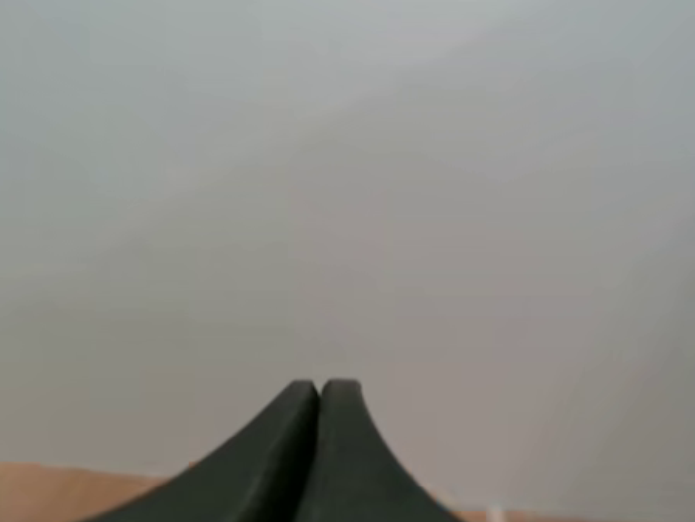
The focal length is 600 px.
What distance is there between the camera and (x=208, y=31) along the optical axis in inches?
17.23

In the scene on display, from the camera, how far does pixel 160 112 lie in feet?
1.48

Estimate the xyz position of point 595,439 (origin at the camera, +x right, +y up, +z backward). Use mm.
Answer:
(210, -151, -496)

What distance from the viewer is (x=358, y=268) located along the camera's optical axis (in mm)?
471

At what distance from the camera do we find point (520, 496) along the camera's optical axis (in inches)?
19.94

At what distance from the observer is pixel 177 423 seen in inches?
19.70

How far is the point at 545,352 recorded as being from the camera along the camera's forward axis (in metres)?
0.48

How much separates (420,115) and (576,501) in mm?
352

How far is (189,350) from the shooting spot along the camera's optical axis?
0.49m

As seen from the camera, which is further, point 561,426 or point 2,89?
point 561,426

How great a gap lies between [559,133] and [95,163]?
35.2 centimetres

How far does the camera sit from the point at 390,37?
0.44m

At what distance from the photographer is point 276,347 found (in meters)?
0.49

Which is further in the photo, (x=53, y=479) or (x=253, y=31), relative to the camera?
(x=53, y=479)

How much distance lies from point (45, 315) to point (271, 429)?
45.1 centimetres

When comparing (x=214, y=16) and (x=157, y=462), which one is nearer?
(x=214, y=16)

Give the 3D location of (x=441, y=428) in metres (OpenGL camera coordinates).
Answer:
(0.079, -0.139, -0.497)

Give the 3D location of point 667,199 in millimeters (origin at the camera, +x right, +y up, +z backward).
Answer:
(254, 49, -455)

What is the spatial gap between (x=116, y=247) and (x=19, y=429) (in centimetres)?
17.4

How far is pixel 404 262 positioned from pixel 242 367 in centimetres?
15.5

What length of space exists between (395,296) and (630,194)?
20.2 centimetres
